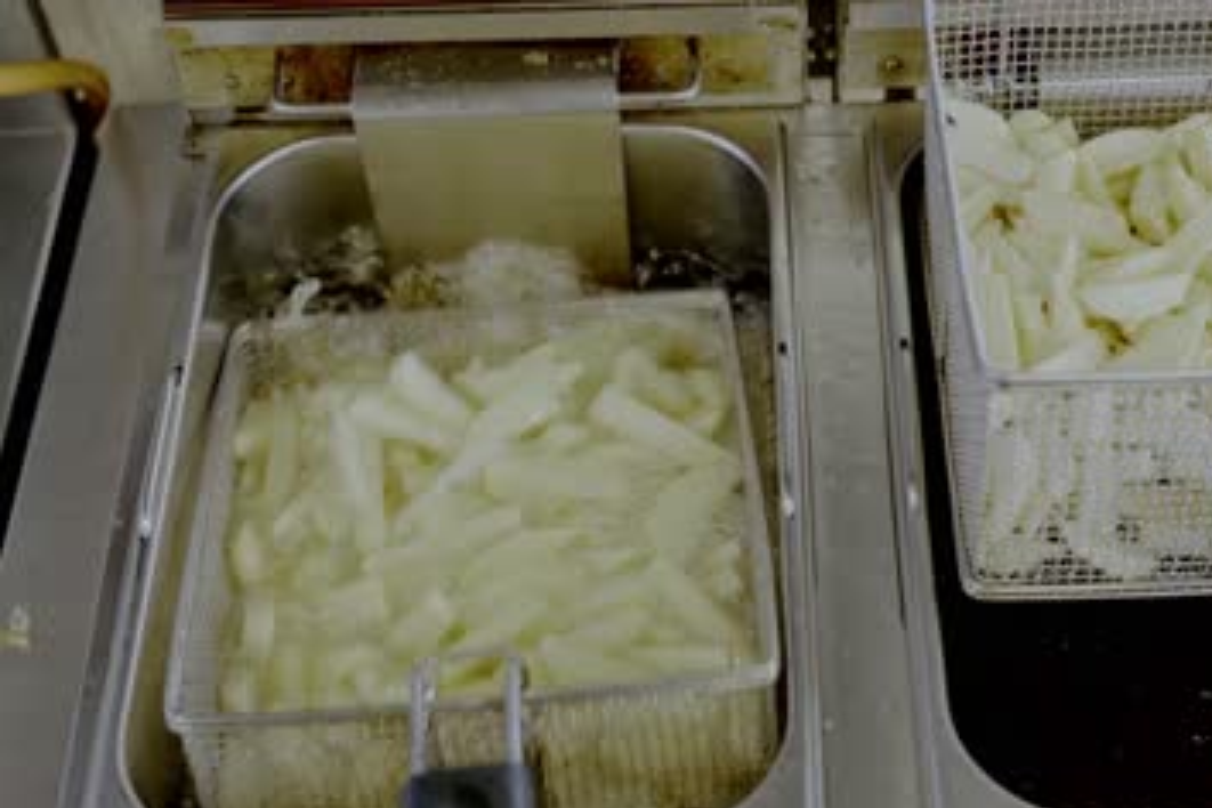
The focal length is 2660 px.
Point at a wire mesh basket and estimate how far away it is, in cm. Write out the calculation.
Pixel: (570, 724)
Edges: (179, 614), (775, 662)
Size in pixels = √((775 − 179)² + (662 − 614)²) = 598 px
Physical size ≈ 21.0 cm
Distance from the camera = focal length × physical size / size in pixels = 2660 × 21.0 / 598 = 93.4 cm
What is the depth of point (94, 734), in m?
0.936
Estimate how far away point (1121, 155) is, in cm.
105.0
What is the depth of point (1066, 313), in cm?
97.6
